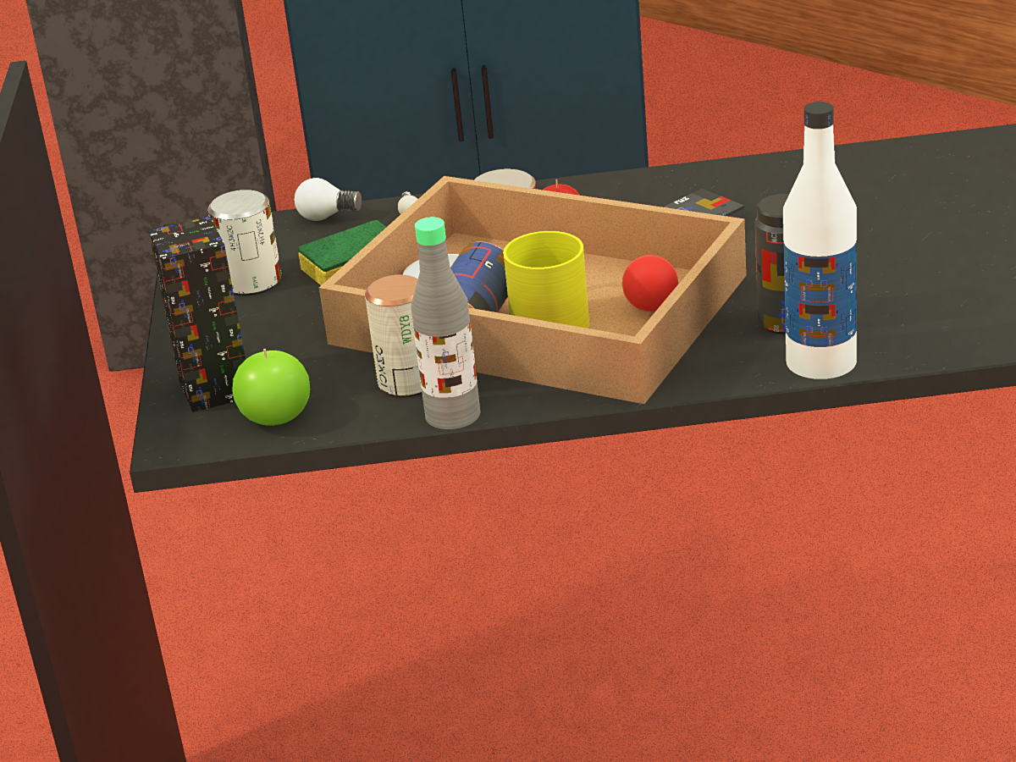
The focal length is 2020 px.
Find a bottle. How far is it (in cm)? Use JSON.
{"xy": [443, 334], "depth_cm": 210.3}
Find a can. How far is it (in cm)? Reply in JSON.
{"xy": [394, 334], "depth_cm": 218.2}
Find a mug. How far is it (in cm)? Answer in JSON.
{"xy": [547, 278], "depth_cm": 224.3}
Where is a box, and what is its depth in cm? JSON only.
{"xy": [199, 310], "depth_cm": 218.3}
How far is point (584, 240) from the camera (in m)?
2.462
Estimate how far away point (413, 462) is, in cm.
380.4
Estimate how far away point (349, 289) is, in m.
2.293
